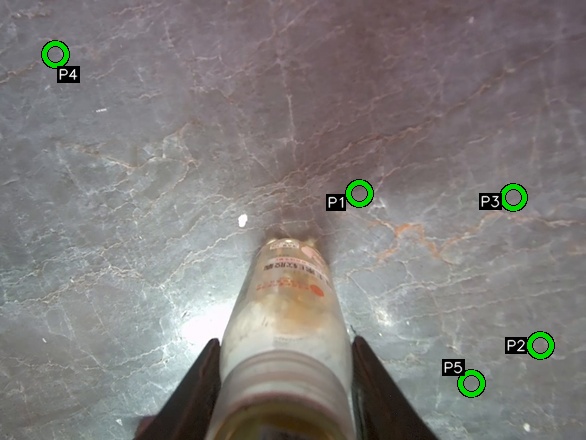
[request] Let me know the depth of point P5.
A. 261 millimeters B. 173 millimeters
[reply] B
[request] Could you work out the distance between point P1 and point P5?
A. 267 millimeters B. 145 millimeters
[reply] B
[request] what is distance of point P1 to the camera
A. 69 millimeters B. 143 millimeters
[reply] B
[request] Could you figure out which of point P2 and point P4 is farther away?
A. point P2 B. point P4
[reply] A
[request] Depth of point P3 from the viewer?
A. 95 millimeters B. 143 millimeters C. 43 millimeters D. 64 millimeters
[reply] B
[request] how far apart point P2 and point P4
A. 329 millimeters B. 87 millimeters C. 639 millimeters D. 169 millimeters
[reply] A
